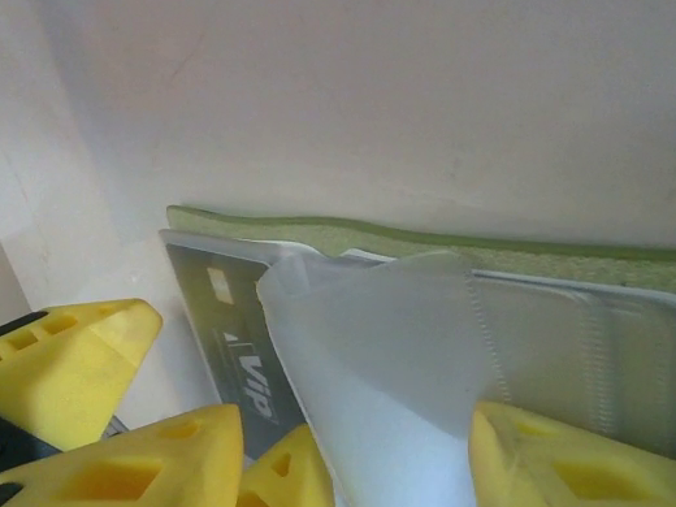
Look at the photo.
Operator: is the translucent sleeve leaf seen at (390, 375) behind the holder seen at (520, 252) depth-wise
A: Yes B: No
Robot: A
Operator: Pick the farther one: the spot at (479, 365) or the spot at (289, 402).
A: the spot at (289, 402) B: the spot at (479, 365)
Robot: A
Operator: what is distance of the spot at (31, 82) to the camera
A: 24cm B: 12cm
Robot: A
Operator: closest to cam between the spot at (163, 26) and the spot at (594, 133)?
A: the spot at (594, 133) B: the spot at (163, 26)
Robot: A
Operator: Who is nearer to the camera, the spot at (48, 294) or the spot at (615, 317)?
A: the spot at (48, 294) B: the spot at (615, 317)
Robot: B
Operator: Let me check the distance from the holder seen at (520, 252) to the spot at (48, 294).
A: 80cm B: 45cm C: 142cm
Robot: B
